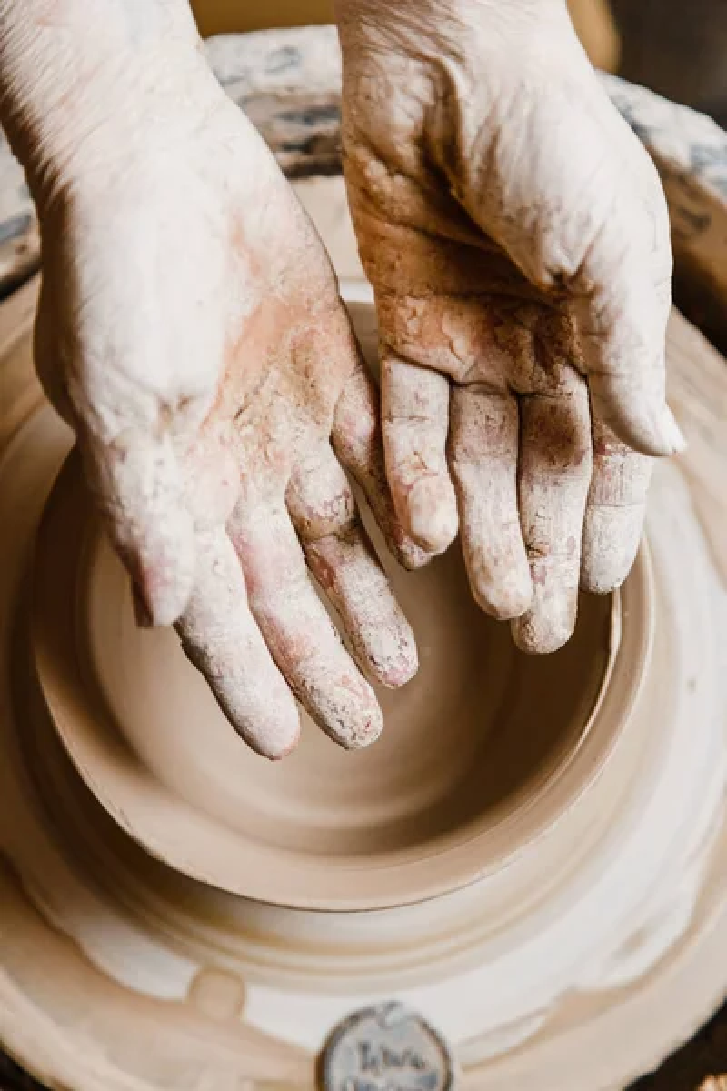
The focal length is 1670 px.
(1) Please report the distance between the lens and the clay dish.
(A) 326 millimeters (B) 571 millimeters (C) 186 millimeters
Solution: B
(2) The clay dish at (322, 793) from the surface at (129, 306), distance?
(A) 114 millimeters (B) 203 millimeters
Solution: B
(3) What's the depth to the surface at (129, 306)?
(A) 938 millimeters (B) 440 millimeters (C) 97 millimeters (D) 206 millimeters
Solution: B
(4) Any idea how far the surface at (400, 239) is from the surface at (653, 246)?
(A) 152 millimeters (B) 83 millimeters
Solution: B
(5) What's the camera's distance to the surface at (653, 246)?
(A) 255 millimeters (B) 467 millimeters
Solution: B
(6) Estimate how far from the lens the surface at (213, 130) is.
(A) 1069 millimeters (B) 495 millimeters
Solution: B
